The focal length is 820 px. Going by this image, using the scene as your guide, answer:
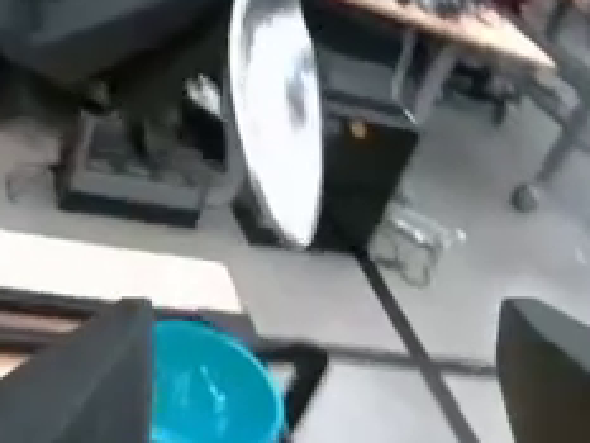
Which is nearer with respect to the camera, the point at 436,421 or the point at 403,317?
the point at 436,421

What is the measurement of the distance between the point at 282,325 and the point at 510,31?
178.7 cm

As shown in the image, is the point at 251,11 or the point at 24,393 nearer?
the point at 24,393

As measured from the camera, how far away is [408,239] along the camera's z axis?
3.246 m

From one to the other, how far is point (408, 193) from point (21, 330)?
119.00 inches

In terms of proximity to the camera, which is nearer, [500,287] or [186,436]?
[186,436]

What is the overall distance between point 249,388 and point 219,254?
6.401ft

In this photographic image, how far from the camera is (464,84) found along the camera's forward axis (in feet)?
16.671

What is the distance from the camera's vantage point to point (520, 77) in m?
4.886

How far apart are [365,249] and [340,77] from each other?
0.742 metres

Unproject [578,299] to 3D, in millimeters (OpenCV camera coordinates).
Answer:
(1121, 311, 3342)

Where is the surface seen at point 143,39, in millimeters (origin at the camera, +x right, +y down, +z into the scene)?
(-35, -42, 187)

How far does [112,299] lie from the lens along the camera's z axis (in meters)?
0.834

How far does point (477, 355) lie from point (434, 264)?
51.2 centimetres

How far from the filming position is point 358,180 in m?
2.836

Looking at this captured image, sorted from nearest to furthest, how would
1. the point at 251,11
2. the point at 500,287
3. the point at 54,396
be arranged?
the point at 54,396, the point at 251,11, the point at 500,287

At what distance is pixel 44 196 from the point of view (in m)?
2.543

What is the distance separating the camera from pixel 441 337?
2.733 metres

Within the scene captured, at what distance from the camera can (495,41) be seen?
10.908ft

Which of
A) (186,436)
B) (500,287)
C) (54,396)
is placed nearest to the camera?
(54,396)

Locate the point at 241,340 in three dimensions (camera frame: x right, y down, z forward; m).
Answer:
(-0.053, 0.115, 0.801)

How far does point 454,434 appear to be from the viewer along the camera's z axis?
7.680 feet
